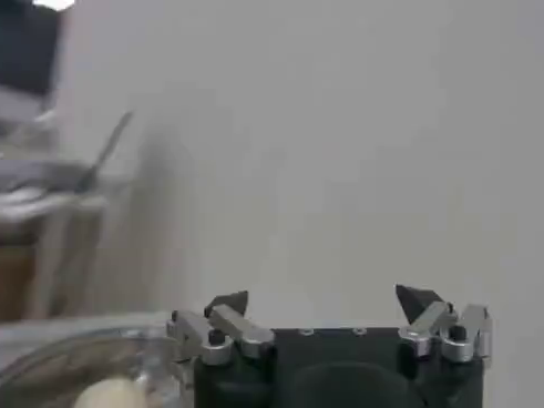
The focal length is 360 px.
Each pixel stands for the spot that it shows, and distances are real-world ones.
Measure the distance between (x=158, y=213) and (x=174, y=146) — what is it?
0.690 ft

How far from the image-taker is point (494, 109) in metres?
0.44

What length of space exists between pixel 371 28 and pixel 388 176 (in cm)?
26.3

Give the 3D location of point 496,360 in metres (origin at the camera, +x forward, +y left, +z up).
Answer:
(0.402, -0.269, -0.188)

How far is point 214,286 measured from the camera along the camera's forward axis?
0.88 m

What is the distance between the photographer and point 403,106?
54.3 cm

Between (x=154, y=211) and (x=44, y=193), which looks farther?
(x=154, y=211)

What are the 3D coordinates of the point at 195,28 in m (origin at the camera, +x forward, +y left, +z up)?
(1.109, 0.226, 0.525)

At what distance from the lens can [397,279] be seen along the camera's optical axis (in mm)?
519

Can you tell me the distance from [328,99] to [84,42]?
136.5 cm

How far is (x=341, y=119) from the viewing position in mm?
638

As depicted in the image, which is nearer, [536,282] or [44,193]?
[536,282]

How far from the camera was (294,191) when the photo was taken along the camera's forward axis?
706 mm

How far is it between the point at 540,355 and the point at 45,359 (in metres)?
0.54

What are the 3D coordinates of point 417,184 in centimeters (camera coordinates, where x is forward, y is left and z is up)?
(51.3, -21.3, 2.9)

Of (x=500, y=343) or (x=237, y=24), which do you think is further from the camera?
(x=237, y=24)

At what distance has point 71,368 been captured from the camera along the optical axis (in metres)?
0.43

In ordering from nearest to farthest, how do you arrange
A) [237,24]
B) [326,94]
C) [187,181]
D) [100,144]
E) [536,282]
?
[536,282] < [326,94] < [237,24] < [187,181] < [100,144]

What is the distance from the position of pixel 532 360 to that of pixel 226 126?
770mm

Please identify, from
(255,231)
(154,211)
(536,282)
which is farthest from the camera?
(154,211)

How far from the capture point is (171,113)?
117.2 cm

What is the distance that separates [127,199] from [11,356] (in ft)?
2.41

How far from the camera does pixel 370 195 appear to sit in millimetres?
576
